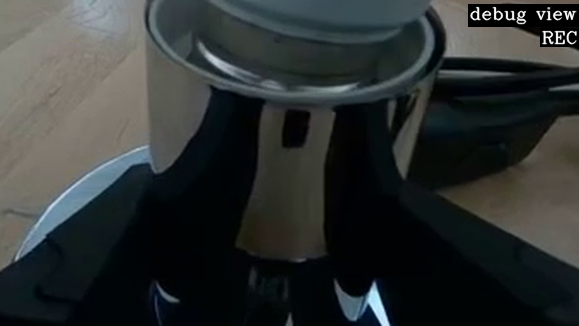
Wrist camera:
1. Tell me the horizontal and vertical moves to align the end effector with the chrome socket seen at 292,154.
The offset is 0.001 m right and 0.024 m up.
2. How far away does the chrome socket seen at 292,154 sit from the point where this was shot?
About 0.072 m.
